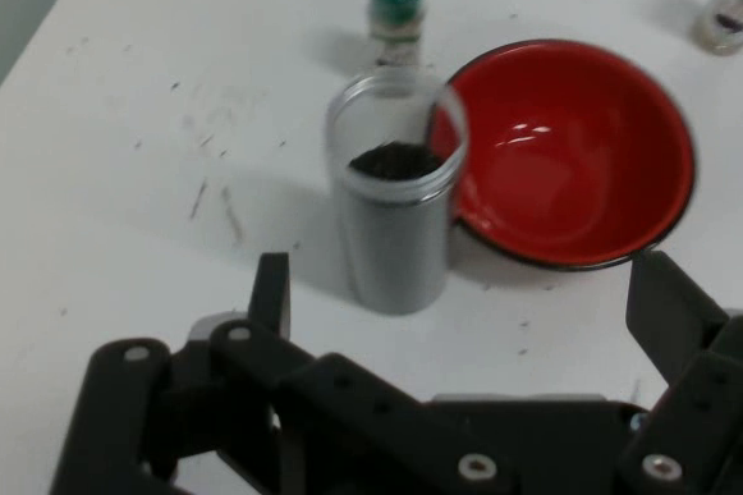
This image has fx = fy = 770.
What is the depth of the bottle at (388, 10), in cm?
47.6
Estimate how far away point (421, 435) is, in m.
0.100
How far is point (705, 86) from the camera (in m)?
0.539
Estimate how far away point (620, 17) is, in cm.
56.9
